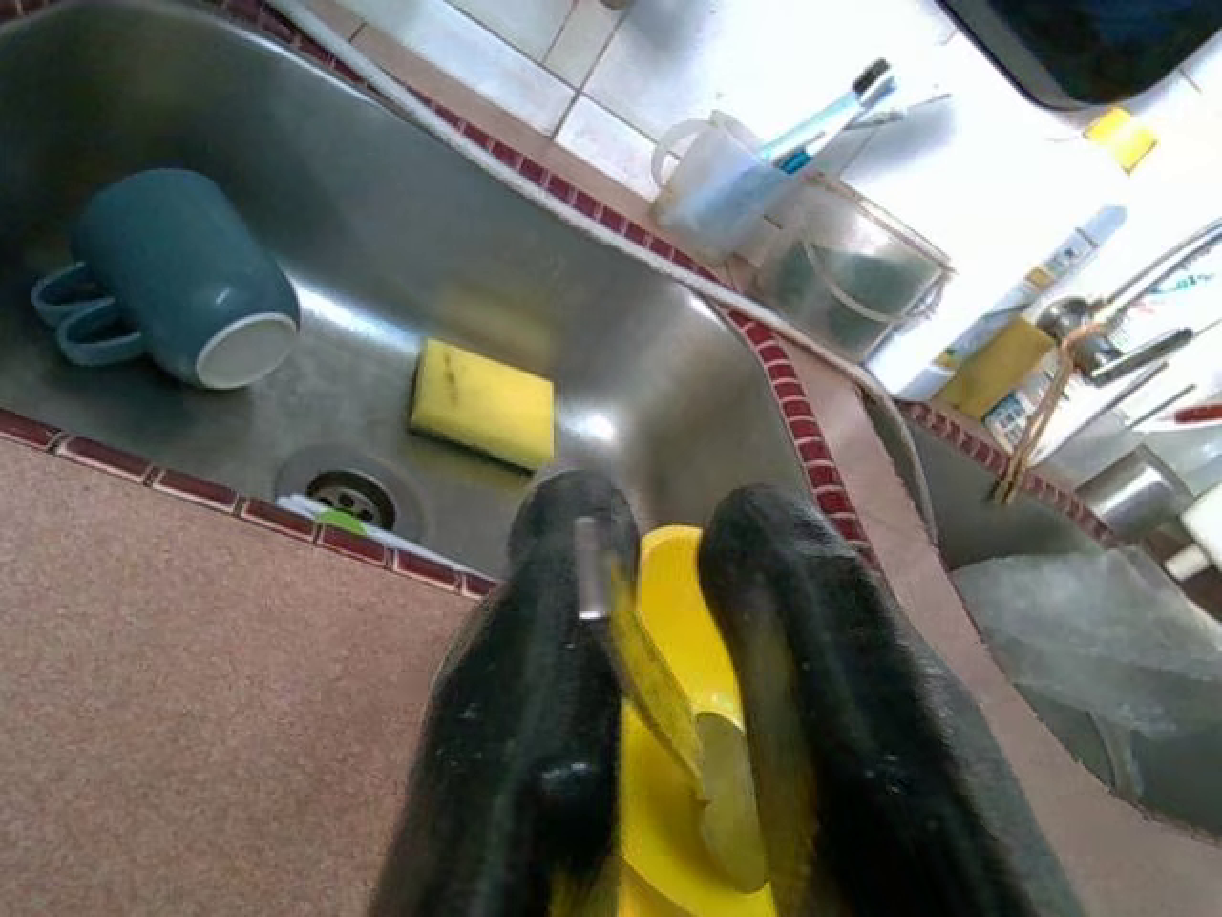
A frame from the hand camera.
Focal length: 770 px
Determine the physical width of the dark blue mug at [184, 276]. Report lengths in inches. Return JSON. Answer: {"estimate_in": 4.1}
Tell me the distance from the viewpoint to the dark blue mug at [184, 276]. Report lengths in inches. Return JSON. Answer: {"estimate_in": 14.8}
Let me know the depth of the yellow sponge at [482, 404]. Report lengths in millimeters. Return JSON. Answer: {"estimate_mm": 507}
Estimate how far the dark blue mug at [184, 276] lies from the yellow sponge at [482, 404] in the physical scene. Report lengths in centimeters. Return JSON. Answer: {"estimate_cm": 18.9}
